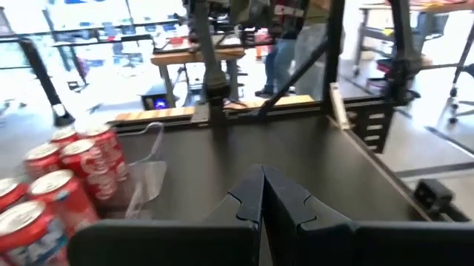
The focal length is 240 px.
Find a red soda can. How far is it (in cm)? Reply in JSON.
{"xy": [101, 133], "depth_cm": 52.9}
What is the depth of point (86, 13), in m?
3.548
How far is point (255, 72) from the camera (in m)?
3.597
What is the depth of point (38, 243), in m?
0.320
